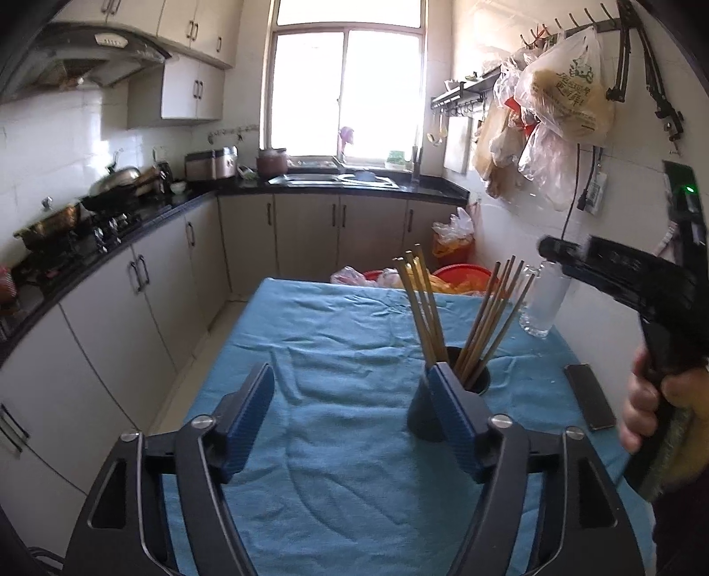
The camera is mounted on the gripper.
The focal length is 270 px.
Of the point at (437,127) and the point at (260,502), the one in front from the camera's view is the point at (260,502).
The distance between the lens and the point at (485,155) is 92.6 cm.
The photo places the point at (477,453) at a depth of 7.1 cm.
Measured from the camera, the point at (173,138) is 140.5 cm away.
